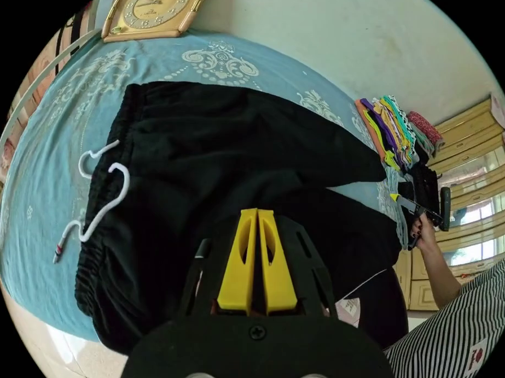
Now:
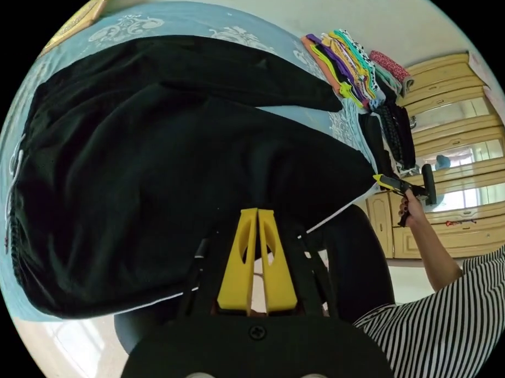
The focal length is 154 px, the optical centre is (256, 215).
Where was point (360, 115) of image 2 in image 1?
[399, 183]
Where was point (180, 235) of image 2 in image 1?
hidden
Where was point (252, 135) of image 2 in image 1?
[337, 213]
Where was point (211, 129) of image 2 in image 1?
[316, 208]
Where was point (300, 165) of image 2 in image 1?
[360, 237]
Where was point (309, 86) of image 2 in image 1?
[366, 160]
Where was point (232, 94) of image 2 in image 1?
[324, 175]
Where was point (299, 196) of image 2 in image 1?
[358, 261]
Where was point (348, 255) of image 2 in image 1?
[378, 306]
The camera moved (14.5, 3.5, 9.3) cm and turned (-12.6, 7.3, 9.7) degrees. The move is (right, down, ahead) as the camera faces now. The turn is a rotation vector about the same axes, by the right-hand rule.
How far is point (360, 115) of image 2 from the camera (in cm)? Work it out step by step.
Same point in image 1: (399, 183)
Lens distortion: too large to triangulate
Depth by eye ≈ 49.1 cm
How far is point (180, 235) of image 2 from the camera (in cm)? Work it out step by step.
Same point in image 1: hidden, so can't triangulate
Depth by eye ≈ 18.1 cm
